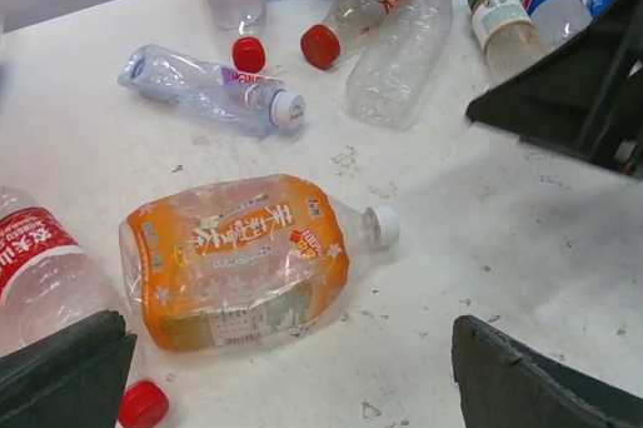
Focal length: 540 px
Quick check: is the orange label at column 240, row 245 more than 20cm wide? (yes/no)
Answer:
No.
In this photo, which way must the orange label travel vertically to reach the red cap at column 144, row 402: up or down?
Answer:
Down.
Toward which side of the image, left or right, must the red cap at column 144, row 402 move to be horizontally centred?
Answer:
Right.
